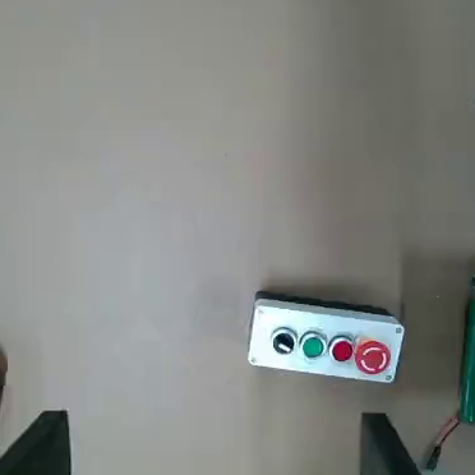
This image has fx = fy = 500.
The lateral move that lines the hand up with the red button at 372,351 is 14.3 cm to the right.
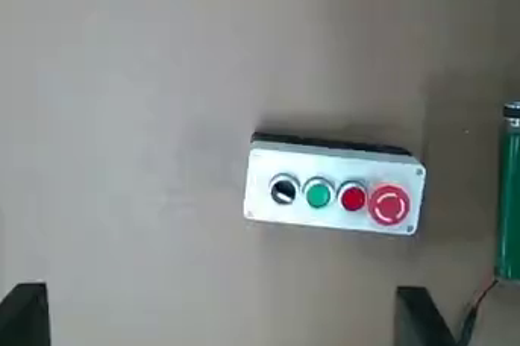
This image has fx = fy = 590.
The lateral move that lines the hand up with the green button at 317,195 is 5.9 cm to the right.
